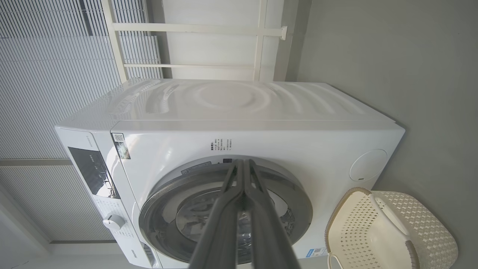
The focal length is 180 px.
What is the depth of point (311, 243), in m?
0.64
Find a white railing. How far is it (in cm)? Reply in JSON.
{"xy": [259, 31], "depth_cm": 112.5}
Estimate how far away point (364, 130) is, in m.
0.43
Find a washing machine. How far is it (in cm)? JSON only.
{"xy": [155, 140], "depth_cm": 39.7}
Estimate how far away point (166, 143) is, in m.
0.40
